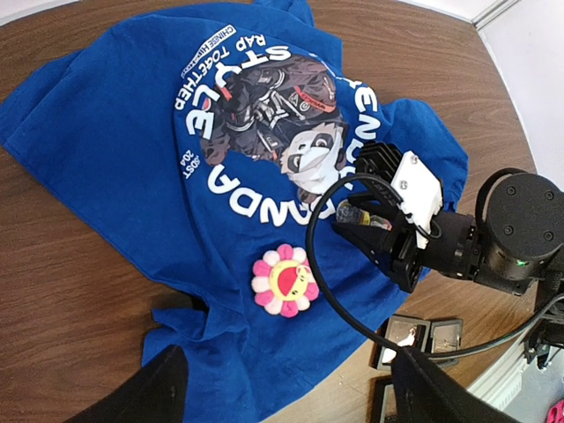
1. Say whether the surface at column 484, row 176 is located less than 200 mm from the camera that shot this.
No.
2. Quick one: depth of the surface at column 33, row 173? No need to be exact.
~218 mm.
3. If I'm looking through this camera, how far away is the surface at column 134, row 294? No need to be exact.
~251 mm.
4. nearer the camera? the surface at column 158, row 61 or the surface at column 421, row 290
The surface at column 158, row 61.
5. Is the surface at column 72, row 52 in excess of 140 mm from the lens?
Yes.
